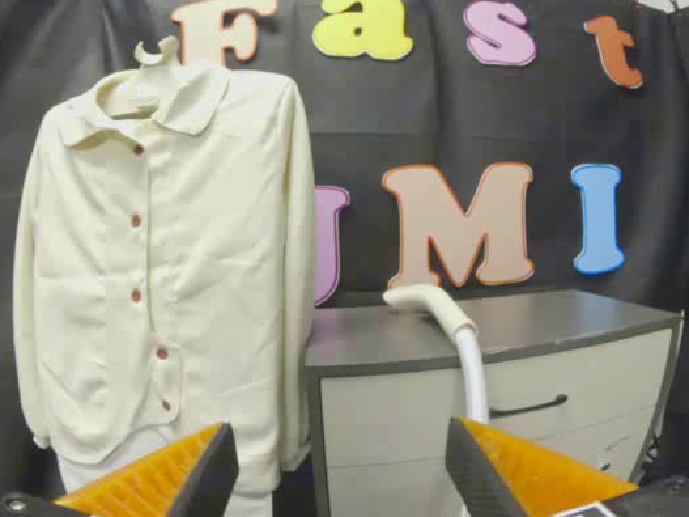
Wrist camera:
Between the point at (148, 344) and the cream button-up shirt near (164, 268), the distance is 4.2 inches.
In the comparison between the grey cabinet near (545, 321) and the dark handle near (531, 409), the closer to the camera is the dark handle.
In this image, the depth of the point at (607, 445) is roughly 17.7 inches.
From the lens, the point at (272, 368) is about 17.9 inches away.
From the viewpoint of this photo, the point at (207, 13) is 32.2 inches away.
Relative to the camera, the cream button-up shirt near (164, 268) sits at a depth of 18.1 inches.
The image puts the point at (241, 73) at a depth of 19.6 inches.
The scene depth at the point at (297, 354) is 19.0 inches.
